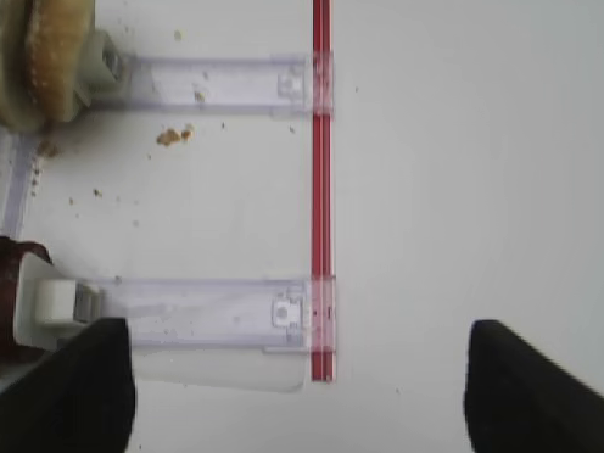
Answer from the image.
Question: Give the 3D distance separating pixel (161, 154) and pixel (532, 280).
Answer: 8.2 inches

Question: Tell me the distance between pixel (45, 357) and pixel (415, 401).
Answer: 6.8 inches

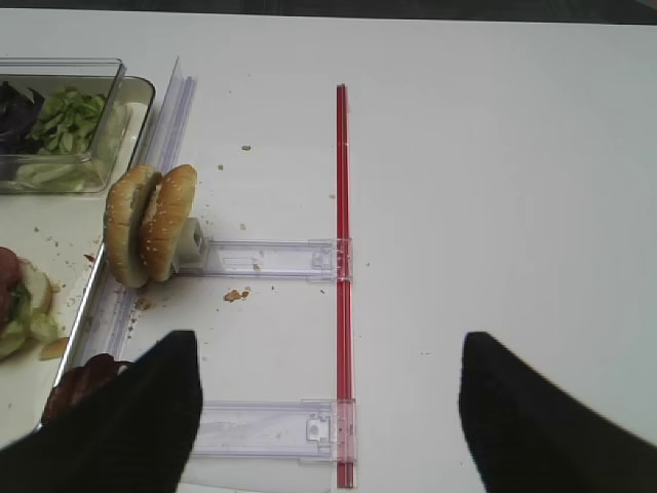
Question: Give the 3D distance separating pixel (396, 425) and pixel (40, 161).
Answer: 13.8 inches

Question: Tell me the distance between pixel (229, 372) and pixel (346, 365).
Answer: 3.2 inches

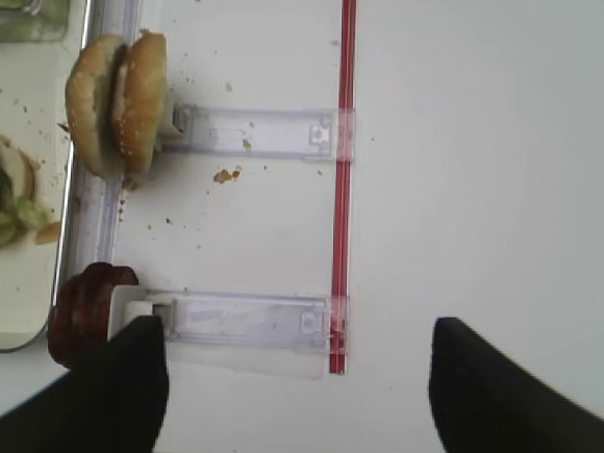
Question: Give the 3D distance separating pixel (545, 160) and pixel (579, 414).
Answer: 12.3 inches

Question: Tell me the distance between pixel (527, 221) and pixel (99, 212).
Answer: 11.6 inches

